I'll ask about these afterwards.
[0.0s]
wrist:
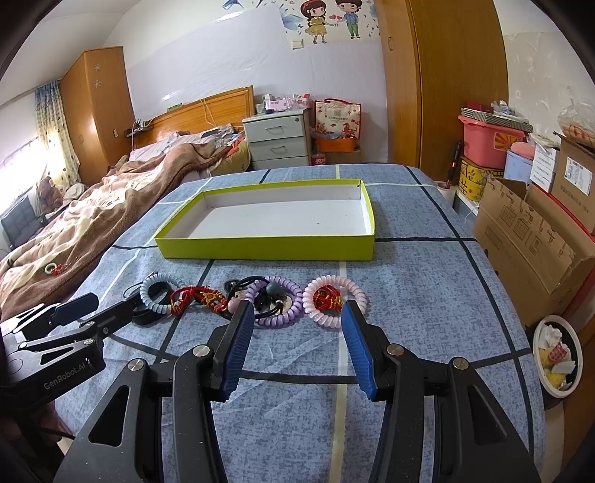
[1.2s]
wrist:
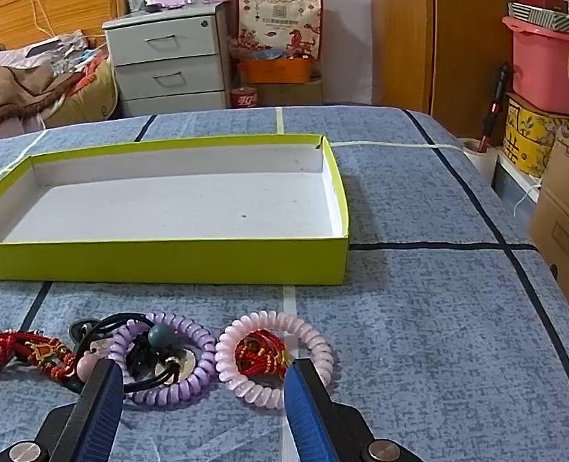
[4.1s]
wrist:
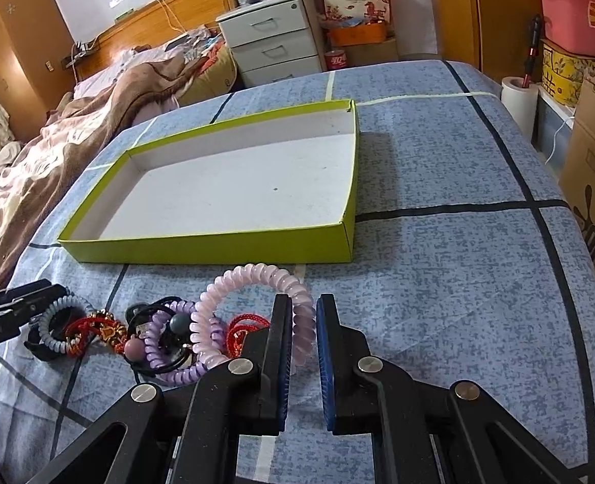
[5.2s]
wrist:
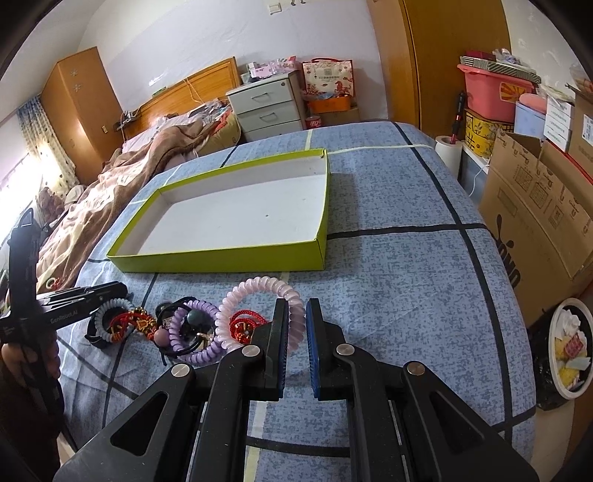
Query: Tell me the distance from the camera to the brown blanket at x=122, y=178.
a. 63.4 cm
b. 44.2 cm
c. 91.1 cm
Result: c
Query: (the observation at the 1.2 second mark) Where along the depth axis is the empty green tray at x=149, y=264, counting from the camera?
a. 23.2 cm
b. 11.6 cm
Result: a
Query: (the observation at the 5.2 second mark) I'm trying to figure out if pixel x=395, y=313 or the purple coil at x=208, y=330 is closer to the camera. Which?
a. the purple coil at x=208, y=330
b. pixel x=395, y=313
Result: b
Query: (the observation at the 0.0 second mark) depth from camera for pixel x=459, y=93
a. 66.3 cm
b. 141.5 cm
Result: a
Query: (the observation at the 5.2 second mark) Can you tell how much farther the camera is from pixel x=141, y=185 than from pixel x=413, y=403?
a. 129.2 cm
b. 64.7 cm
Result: b
